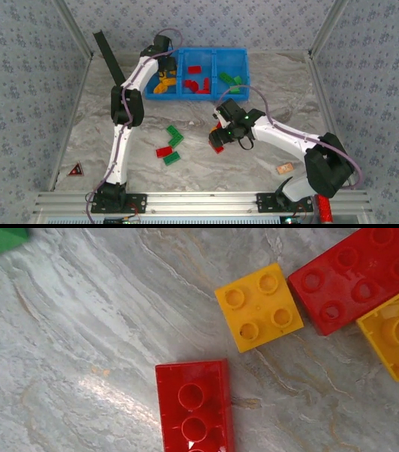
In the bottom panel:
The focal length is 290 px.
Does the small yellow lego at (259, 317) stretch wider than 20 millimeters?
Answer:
yes
